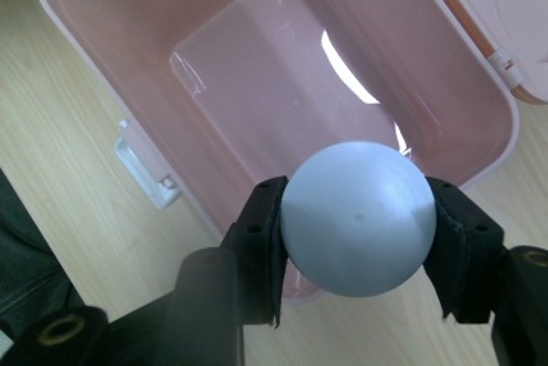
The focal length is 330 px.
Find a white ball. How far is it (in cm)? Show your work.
Pixel: (356, 211)
Opposite edges: (280, 218), (436, 218)
Apparent size = 436 − 280 = 156 px
True size ≈ 4.1 cm
Distance = focal length × true size / apparent size = 330 × 4.1 / 156 = 8.7 cm
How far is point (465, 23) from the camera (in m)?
0.166
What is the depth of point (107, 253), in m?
0.294
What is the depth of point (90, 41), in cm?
17.4
